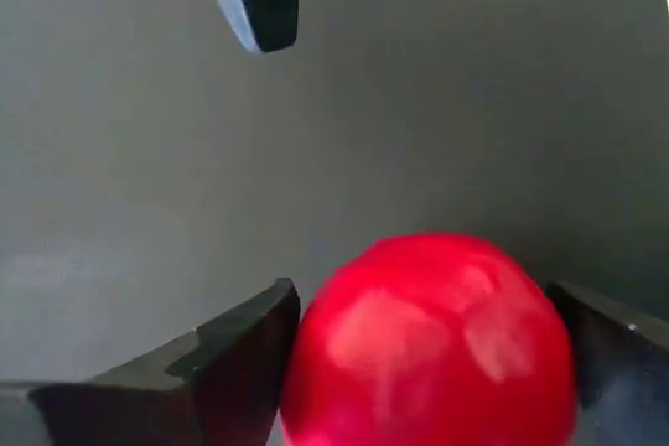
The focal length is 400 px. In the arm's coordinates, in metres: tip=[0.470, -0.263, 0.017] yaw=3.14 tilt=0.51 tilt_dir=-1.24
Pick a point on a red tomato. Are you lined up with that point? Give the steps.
Red tomato: at (430, 366)
Where the gripper would land: (425, 297)
Gap right in the picture ≈ 0.004 m
Gap up in the picture ≈ -0.011 m
Picture right, in the arm's axes = (cos(yaw), sin(yaw)) = (cos(3.14), sin(3.14)) = (-1.000, 0.002)
Picture up, in the arm's axes = (-sin(yaw), cos(yaw)) = (-0.002, -1.000)
Move = gap right * picture right + gap up * picture up = 0.004 * (-1.000, 0.002) + (-0.011) * (-0.002, -1.000) = (-0.004, 0.011) m
Goal = tip + move = (0.470, -0.263) + (-0.004, 0.011) = (0.466, -0.252) m
Distance to move = sqrt((-0.004)^2 + 0.011^2) = 0.012 m
Lined up (within 0.02 m)? 0.012 < 0.02, so yes
